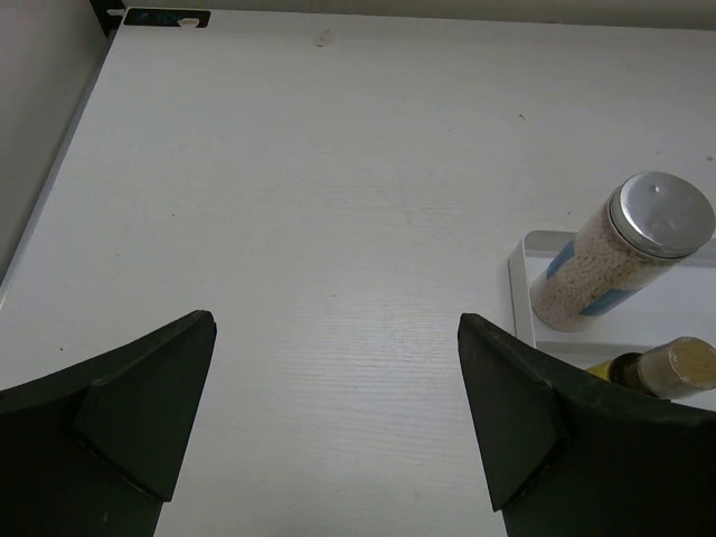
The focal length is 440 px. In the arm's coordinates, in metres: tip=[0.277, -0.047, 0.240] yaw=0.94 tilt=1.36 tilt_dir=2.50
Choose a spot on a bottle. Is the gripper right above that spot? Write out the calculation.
Bottle: at (655, 220)
Spot straight below the gripper: (333, 425)
Gap right in the image ≈ 0.192 m
Gap up in the image ≈ 0.095 m
Image right, in the arm's axes = (cos(yaw), sin(yaw)) = (cos(0.94), sin(0.94)) = (0.590, 0.808)
Image up, in the arm's axes = (-sin(yaw), cos(yaw)) = (-0.808, 0.590)
Move = gap right · image right + gap up · image up = 0.192 · (0.590, 0.808) + 0.095 · (-0.808, 0.590) = (0.037, 0.211) m
Target = tip + move = (0.277, -0.047) + (0.037, 0.211) = (0.314, 0.164) m
Length of the move = √(0.037² + 0.211²) = 0.214 m
Lined up (within 0.02 m)? 0.214 ≥ 0.02, so no
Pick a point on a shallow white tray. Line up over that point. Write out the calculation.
Shallow white tray: at (677, 307)
Spot straight below the gripper: (333, 425)
Gap right in the image ≈ 0.312 m
Gap up in the image ≈ 0.103 m
Image right, in the arm's axes = (cos(yaw), sin(yaw)) = (cos(0.94), sin(0.94)) = (0.590, 0.808)
Image up, in the arm's axes = (-sin(yaw), cos(yaw)) = (-0.808, 0.590)
Move = gap right · image right + gap up · image up = 0.312 · (0.590, 0.808) + 0.103 · (-0.808, 0.590) = (0.101, 0.313) m
Target = tip + move = (0.277, -0.047) + (0.101, 0.313) = (0.378, 0.266) m
Length of the move = √(0.101² + 0.313²) = 0.329 m
Lined up to begin with (within 0.02 m)? 0.329 ≥ 0.02, so no
